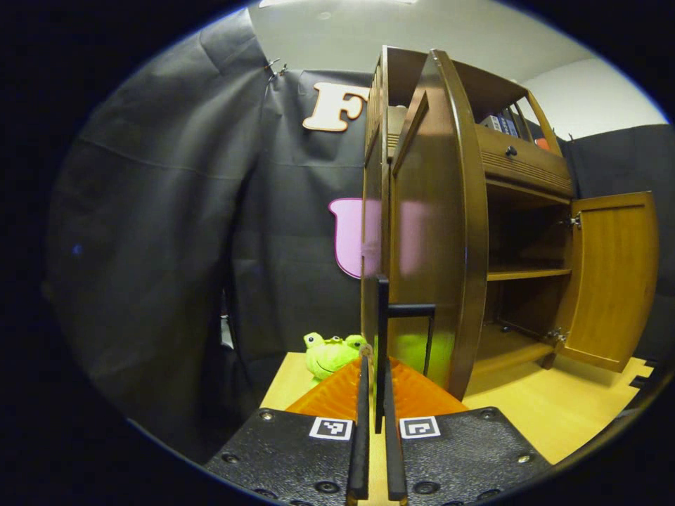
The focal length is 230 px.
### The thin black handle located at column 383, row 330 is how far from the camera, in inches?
4.7 in

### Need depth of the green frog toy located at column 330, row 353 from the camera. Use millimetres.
339 mm

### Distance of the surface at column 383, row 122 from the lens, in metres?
0.323 m

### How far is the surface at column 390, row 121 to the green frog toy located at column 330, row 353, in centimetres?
46.7 cm

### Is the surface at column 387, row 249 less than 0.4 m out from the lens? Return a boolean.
True

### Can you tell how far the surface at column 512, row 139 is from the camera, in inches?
12.3 in

